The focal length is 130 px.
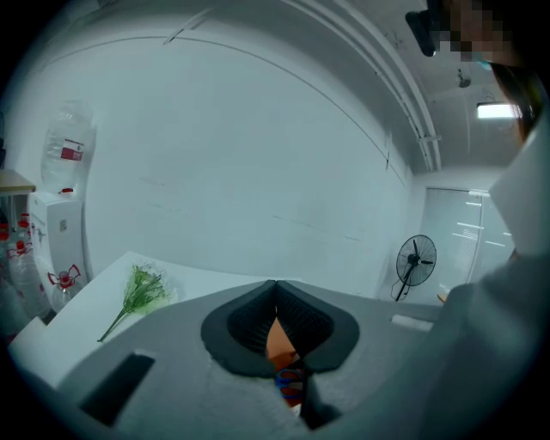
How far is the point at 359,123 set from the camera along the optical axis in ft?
3.303

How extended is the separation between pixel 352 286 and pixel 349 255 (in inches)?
19.93

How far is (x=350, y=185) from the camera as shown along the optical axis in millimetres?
1030

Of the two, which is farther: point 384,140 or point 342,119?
point 384,140

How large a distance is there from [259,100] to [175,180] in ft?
2.277

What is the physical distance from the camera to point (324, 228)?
3.189ft

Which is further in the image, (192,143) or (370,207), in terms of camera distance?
(370,207)

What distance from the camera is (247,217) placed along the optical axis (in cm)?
73.3

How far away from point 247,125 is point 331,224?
91.6cm

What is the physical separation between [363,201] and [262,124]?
1135mm

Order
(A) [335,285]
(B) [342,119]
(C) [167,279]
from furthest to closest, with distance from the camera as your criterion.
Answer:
(A) [335,285], (B) [342,119], (C) [167,279]

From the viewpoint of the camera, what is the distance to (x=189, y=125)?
0.529m

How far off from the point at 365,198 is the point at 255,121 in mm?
1192

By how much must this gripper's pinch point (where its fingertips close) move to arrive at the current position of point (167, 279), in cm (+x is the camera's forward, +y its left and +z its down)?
(17.7, 32.0, 12.3)

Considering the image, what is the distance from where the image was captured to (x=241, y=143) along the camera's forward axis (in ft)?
2.146

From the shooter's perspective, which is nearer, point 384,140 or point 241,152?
point 241,152

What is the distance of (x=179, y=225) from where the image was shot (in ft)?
1.949

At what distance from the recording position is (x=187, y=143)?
1.794 feet

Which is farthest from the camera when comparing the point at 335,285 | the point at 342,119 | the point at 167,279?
the point at 335,285

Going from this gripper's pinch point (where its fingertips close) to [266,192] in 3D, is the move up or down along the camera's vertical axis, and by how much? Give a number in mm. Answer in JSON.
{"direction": "up", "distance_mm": 205}

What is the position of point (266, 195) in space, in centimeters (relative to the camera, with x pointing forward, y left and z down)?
(75.8, 5.4, -13.6)

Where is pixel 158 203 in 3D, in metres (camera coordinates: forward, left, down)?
(0.535, 0.608, -0.079)

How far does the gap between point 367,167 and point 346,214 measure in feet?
1.895

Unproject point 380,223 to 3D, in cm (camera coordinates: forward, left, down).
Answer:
(135.3, -128.8, 6.7)

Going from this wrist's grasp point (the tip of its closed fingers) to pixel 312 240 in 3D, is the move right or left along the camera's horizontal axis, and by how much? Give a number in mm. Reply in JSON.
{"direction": "right", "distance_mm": 263}

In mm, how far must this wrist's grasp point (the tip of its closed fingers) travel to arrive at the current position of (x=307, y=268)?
952

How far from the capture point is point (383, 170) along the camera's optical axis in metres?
1.261
